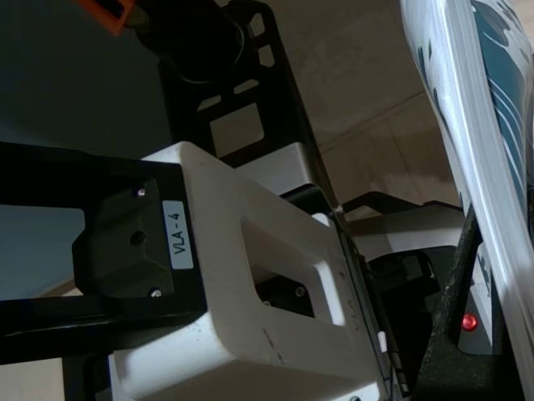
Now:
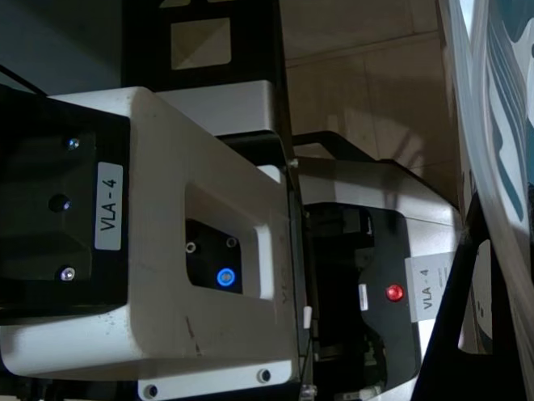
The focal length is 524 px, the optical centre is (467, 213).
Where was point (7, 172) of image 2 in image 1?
[95, 227]
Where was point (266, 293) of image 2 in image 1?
[337, 321]
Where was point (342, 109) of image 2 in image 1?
[381, 176]
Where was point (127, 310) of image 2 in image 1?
[209, 316]
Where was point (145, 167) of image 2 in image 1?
[201, 204]
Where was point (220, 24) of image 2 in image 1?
[250, 110]
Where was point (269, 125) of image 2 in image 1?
[309, 179]
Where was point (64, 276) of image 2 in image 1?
[153, 295]
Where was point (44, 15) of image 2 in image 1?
hidden
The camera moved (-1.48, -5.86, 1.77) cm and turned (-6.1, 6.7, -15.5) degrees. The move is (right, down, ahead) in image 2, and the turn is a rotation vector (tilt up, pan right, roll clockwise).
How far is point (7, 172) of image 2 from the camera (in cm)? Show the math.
Same point in image 1: (95, 227)
Lens distortion: small
With the camera's turn undone = (95, 227) rotated by (6.1, -6.7, 15.5) degrees = (8, 50)
Shift in y = 50 - 172 = -122 px
Pixels from centre = 50 - 213 = -163 px
Depth = (focal length * move down - pixels from centre * move ahead) / shift = (524 * (-5.86) - (-163) * 1.77) / (-122) = (-3070.64 - (-288.51)) / (-122) = -2782.13 / (-122) = 22.8 cm
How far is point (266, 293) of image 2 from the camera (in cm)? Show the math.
Same point in image 1: (337, 321)
Lens distortion: small
With the camera's turn undone = (337, 321) rotated by (6.1, -6.7, 15.5) degrees = (255, 220)
Shift in y = 220 - 293 = -73 px
Pixels from centre = 220 - 213 = 7 px
Depth = (focal length * move down - pixels from centre * move ahead) / shift = (524 * (-5.86) - 7 * 1.77) / (-73) = (-3070.64 - 12.39) / (-73) = -3083.03 / (-73) = 42.2 cm
